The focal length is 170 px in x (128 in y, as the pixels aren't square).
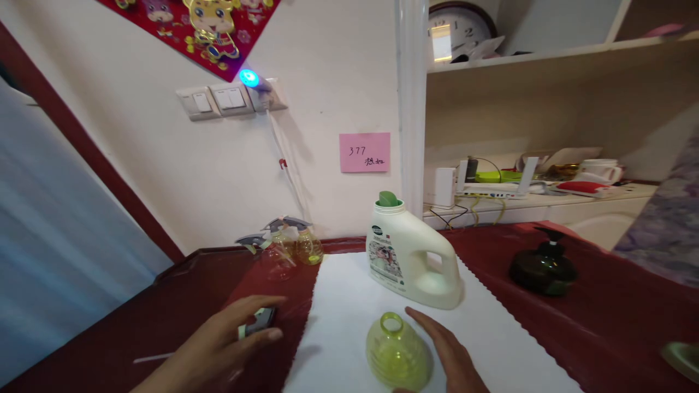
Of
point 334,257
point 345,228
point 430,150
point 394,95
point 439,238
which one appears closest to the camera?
point 439,238

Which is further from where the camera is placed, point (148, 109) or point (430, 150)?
point (430, 150)

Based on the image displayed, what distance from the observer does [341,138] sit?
0.47 metres

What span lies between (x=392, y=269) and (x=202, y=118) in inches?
26.11

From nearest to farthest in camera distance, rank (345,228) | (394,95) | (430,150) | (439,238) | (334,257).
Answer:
(439,238) → (394,95) → (334,257) → (345,228) → (430,150)

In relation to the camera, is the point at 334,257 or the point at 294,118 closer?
the point at 294,118

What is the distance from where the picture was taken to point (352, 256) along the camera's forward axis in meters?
0.51

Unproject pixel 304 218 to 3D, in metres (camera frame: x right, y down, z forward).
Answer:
(-0.132, 0.098, 0.582)

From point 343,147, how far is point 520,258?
1.740ft

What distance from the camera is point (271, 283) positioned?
454mm

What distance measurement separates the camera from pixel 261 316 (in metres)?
0.35

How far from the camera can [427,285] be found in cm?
32.2

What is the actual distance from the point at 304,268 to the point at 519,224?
73.2 centimetres

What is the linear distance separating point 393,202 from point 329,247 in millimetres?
357

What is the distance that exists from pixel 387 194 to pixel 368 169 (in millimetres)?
200

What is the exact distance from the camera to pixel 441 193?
579 mm

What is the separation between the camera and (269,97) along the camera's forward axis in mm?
406

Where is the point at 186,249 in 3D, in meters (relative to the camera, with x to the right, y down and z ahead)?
(-0.614, 0.277, 0.673)

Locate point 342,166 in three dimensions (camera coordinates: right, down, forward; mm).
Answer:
(-3, -114, 501)

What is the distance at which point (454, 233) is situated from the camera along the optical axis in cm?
56.5

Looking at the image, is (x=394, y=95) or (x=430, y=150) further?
(x=430, y=150)

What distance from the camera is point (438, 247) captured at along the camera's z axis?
11.57 inches

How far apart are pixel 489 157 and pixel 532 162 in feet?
1.03
